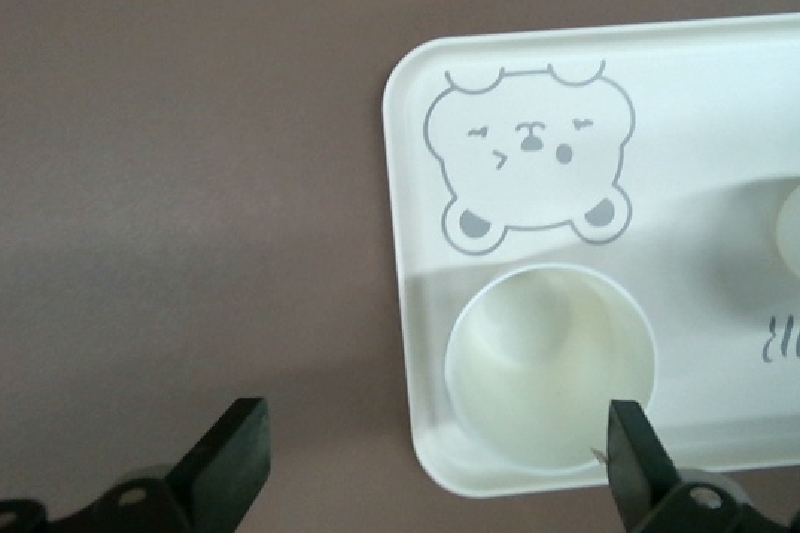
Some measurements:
Assuming the fingertips can cover 300 millimetres in a straight line, is the cream bear-printed tray at column 636, row 154 too far for them to reach? Yes or no? No
If the cream bear-printed tray at column 636, row 154 were slid to the cup, which way would it move in the image, down or up? Down
Does a leftward translation of the gripper move it toward the cup? Yes or no? No
Is the gripper's fingertip position short of the cup after moving 300 millimetres forward? Yes or no? No
